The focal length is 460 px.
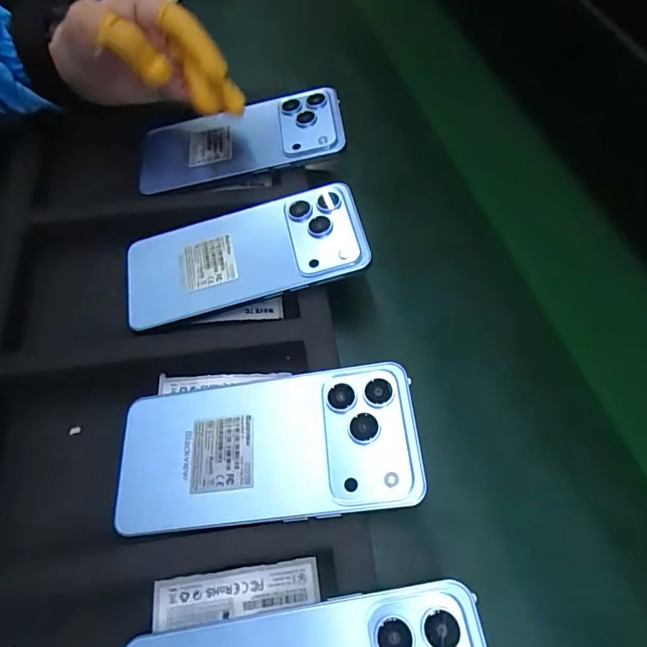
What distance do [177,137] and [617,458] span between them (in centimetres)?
39.6

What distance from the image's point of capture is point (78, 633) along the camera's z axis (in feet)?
0.750

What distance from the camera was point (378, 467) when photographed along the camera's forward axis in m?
0.234

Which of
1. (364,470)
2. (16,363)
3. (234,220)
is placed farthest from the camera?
(234,220)

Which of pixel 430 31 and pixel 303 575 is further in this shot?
pixel 430 31

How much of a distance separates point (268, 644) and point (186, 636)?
39mm

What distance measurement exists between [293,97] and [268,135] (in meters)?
0.040

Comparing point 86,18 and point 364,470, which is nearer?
point 364,470

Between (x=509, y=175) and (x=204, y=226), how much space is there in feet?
0.919

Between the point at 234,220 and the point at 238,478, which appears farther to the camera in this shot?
the point at 234,220

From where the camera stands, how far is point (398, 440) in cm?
24.0

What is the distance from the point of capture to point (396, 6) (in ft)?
2.258

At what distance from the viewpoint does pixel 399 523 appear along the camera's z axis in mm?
248

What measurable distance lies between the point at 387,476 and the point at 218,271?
17.0cm

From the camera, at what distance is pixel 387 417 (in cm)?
24.4

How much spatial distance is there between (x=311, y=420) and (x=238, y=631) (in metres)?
0.102

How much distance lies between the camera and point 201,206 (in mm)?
339

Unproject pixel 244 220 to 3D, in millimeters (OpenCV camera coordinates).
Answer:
(-55, -72, 322)

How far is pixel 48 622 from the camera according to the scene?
0.750ft

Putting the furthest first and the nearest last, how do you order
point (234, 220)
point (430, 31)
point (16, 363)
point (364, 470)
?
point (430, 31) → point (234, 220) → point (16, 363) → point (364, 470)

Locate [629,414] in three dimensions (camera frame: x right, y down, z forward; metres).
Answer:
(0.233, 0.069, 0.351)

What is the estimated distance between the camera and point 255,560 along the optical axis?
0.239m

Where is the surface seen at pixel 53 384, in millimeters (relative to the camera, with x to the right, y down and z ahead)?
(-162, 37, 277)
